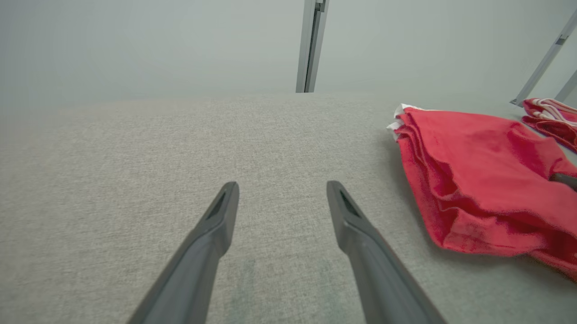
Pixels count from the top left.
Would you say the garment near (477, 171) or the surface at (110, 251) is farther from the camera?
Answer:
garment near (477, 171)
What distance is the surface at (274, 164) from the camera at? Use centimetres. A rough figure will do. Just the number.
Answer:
22
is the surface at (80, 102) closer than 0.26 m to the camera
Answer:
no
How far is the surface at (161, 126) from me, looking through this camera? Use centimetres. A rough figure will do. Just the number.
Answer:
27
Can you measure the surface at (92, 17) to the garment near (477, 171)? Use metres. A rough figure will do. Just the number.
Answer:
0.73
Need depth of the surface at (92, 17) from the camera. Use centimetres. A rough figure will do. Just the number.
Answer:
45
